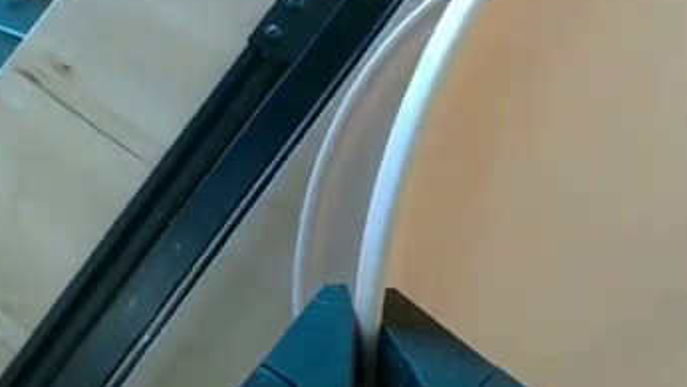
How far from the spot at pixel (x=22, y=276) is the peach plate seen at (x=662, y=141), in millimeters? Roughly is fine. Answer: 308 millimeters
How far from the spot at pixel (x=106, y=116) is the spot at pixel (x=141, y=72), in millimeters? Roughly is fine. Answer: 31 millimeters
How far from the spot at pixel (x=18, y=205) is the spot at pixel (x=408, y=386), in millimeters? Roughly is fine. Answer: 315 millimeters
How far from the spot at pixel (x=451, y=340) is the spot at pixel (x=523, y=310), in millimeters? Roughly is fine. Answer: 48 millimeters
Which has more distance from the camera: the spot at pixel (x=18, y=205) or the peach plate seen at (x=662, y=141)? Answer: The spot at pixel (x=18, y=205)
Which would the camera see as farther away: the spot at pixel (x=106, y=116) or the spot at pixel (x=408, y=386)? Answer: The spot at pixel (x=106, y=116)
